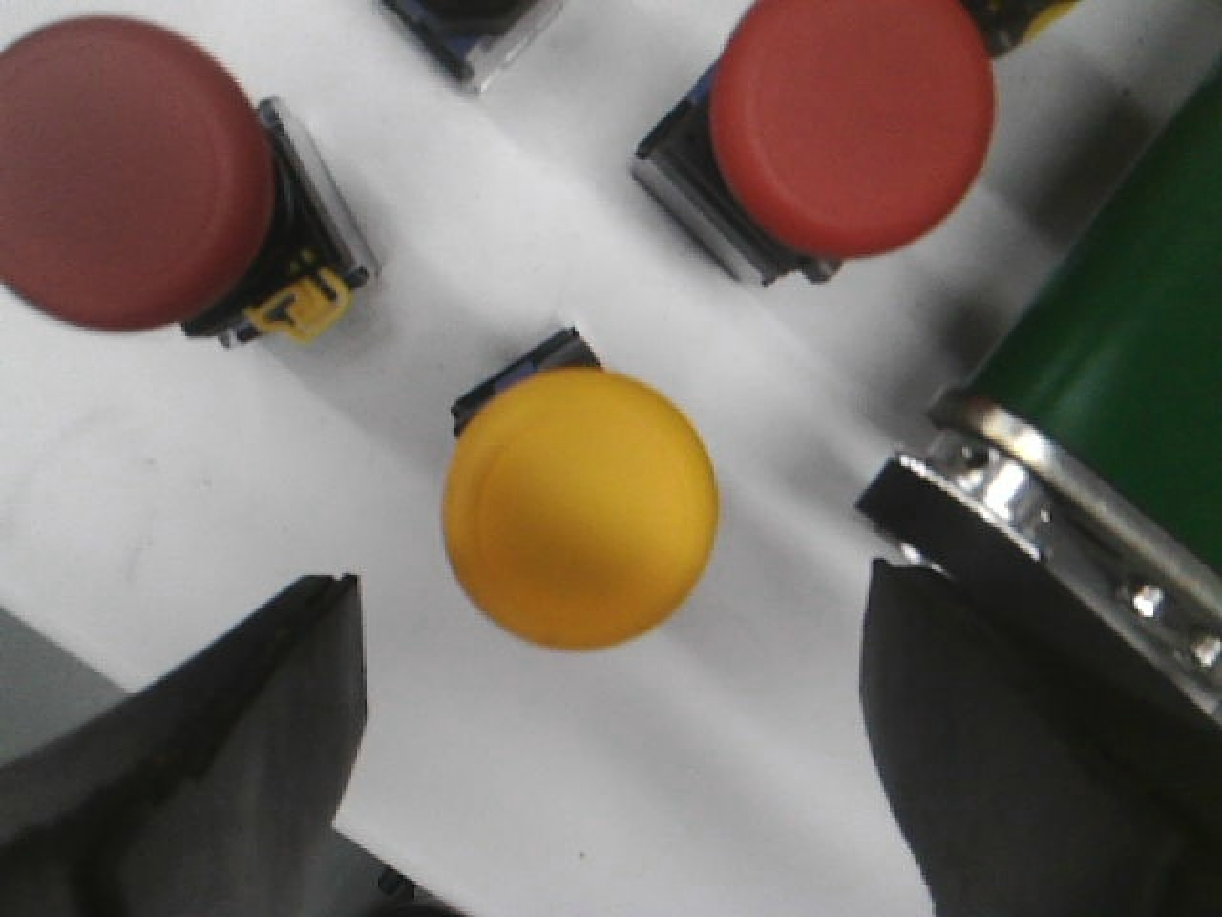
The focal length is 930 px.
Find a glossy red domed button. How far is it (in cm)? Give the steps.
Location: (850, 115)
Edge pixels: (711, 128), (990, 128)
Apparent size = 990 - 711 = 279 px
Actual size ~ 3.7 cm
Depth = focal length * actual size / apparent size = 930 * 3.7 / 279 = 12.3 cm
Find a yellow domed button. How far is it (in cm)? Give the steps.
Location: (579, 514)
Edge pixels: (580, 369), (580, 648)
Apparent size = 648 - 369 = 279 px
Actual size ~ 3.8 cm
Depth = focal length * actual size / apparent size = 930 * 3.8 / 279 = 12.7 cm
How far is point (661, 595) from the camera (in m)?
0.129
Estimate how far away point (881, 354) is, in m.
0.205
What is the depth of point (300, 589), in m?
0.110
